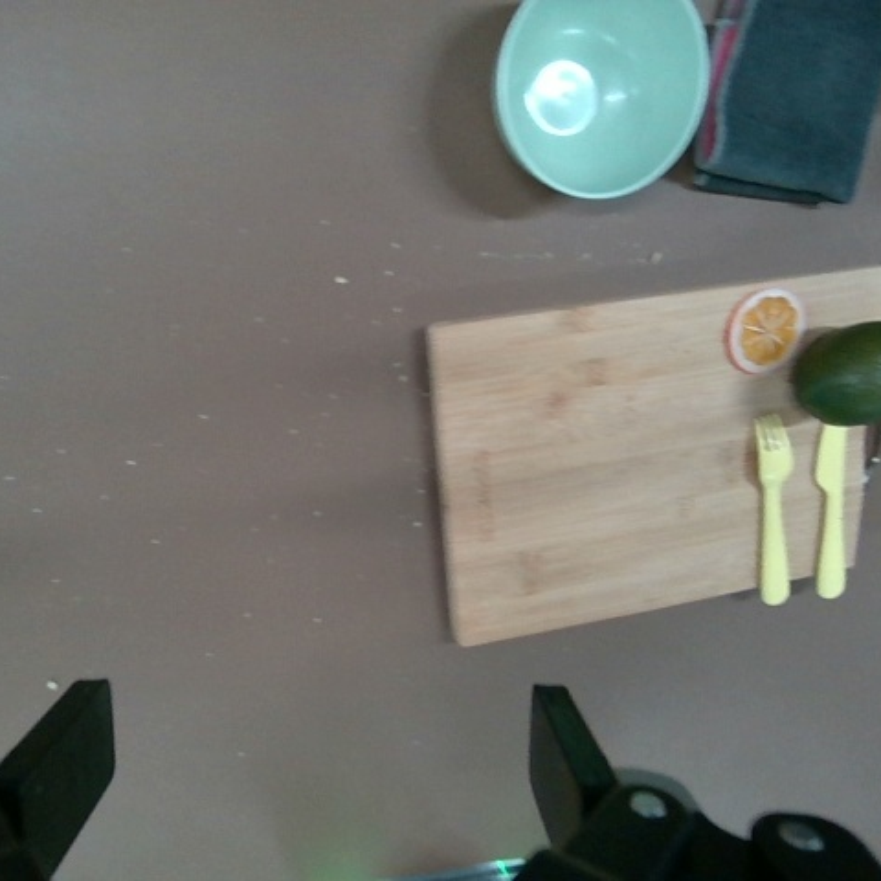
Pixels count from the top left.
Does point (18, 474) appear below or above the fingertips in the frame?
above

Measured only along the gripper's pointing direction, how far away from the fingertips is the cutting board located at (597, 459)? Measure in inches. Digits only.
13

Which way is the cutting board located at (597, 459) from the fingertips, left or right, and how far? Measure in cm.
17 to the right

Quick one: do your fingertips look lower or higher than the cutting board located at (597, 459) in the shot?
lower

